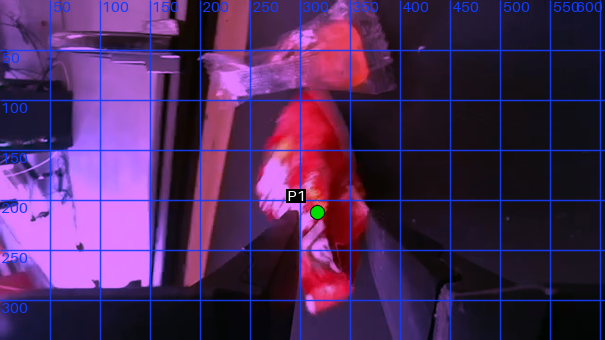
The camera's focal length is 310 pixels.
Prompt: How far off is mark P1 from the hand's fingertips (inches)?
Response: 0.3

